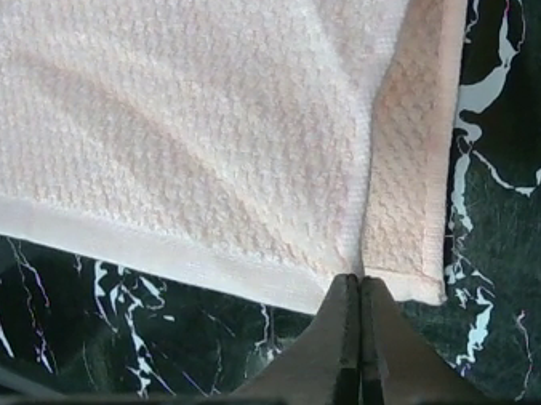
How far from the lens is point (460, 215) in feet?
0.660

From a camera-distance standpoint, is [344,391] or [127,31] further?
[127,31]

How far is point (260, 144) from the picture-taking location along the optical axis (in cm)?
21.0

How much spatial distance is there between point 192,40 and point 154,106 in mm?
28

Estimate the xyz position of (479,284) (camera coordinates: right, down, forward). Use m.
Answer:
(0.071, 0.028, 0.205)

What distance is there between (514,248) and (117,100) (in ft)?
0.493

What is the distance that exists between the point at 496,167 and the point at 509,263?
3.3 cm

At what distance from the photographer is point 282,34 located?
20.1 cm

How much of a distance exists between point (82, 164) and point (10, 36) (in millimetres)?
59

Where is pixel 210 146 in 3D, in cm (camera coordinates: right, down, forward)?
(-2.0, -1.9, 22.0)

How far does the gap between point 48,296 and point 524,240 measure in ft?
0.852

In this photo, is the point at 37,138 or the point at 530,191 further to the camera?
the point at 37,138

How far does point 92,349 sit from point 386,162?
0.215 metres

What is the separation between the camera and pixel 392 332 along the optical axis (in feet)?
0.338

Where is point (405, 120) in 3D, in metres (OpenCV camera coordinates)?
(0.043, -0.026, 0.197)

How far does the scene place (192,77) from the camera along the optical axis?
8.73 inches

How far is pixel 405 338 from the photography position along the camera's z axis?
0.329 feet

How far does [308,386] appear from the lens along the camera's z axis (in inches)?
3.25

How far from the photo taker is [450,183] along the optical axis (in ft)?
0.654

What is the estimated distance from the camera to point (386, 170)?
0.207 meters

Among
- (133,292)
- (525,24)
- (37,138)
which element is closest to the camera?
(525,24)

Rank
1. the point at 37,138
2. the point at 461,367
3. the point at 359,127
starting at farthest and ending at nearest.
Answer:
the point at 37,138
the point at 461,367
the point at 359,127

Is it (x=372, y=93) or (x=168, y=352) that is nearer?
(x=372, y=93)
